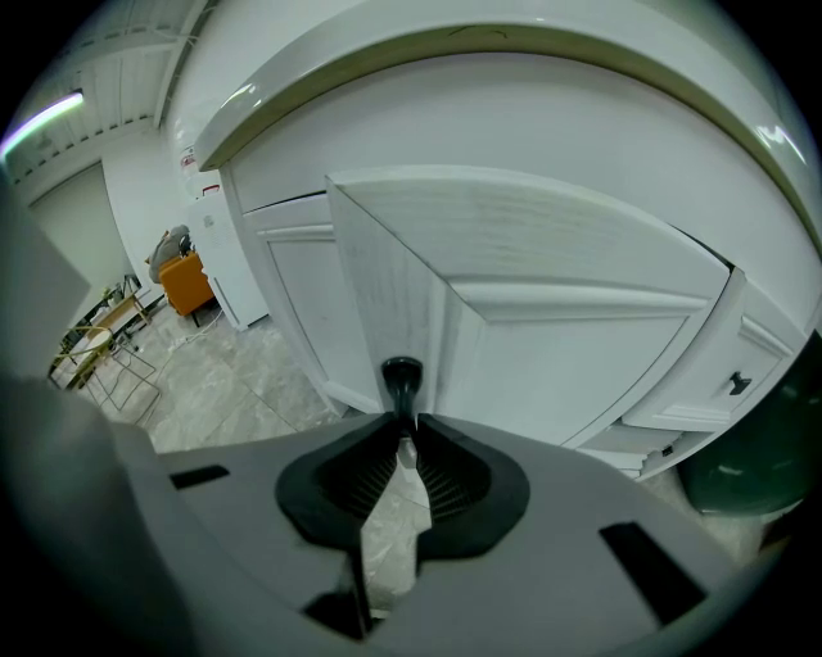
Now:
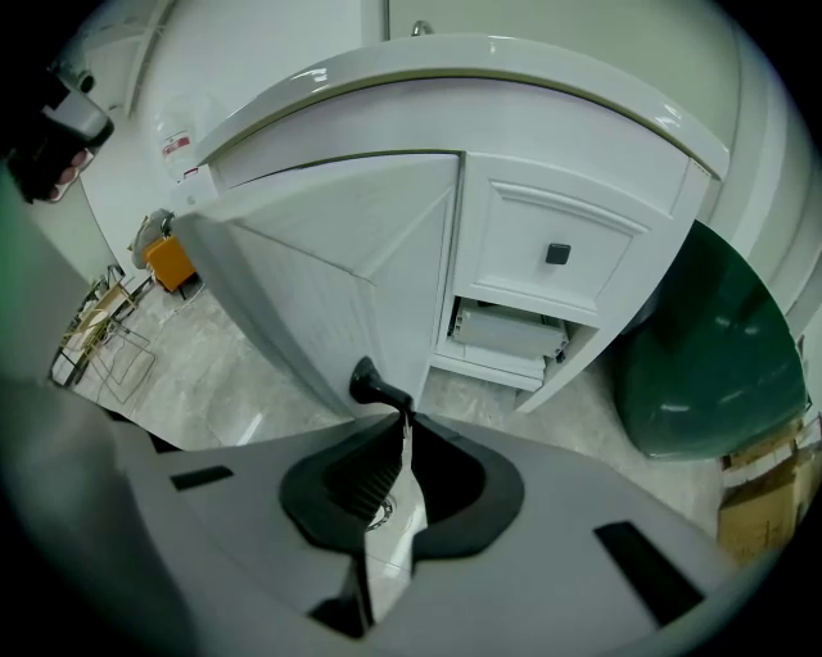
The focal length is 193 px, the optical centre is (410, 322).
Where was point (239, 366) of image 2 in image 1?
[254, 431]
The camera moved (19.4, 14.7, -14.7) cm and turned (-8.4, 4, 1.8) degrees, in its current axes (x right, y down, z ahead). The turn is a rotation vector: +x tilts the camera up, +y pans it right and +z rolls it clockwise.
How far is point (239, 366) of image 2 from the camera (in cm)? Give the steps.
Same point in image 1: (254, 431)
Lens distortion: too large to triangulate
Depth ≈ 72.7 cm
